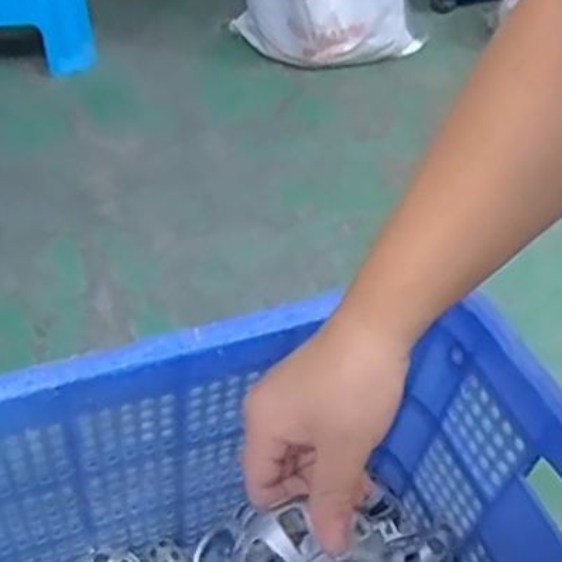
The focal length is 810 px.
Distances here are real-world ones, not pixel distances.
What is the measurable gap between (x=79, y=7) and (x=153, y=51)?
22.7 cm

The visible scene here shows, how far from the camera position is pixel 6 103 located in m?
1.513

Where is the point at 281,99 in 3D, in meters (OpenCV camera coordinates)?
(0.001, -0.344, 1.554)

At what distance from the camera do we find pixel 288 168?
1453mm

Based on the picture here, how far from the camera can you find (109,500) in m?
0.570

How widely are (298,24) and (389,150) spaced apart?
0.909 ft

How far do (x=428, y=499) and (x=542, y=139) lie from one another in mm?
346

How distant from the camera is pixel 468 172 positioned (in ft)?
1.226

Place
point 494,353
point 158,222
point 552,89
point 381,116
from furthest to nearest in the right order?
point 381,116 > point 158,222 > point 494,353 > point 552,89

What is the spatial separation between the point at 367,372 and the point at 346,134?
45.70 inches

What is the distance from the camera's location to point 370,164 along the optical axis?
1.447 m

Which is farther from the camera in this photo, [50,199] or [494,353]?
[50,199]

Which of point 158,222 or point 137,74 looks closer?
point 158,222

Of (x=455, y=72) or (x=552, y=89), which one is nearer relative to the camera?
(x=552, y=89)

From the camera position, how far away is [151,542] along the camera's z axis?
628 mm

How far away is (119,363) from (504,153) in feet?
0.780

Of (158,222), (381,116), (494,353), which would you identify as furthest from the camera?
(381,116)

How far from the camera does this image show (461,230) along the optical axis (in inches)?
14.87

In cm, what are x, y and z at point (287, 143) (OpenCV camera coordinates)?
(1.1, -25.1, 149.1)

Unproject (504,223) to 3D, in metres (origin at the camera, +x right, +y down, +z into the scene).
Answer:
(0.103, -0.026, 0.379)

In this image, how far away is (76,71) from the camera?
1.550m

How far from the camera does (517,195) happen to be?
37.3 cm

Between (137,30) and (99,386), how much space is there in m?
1.356
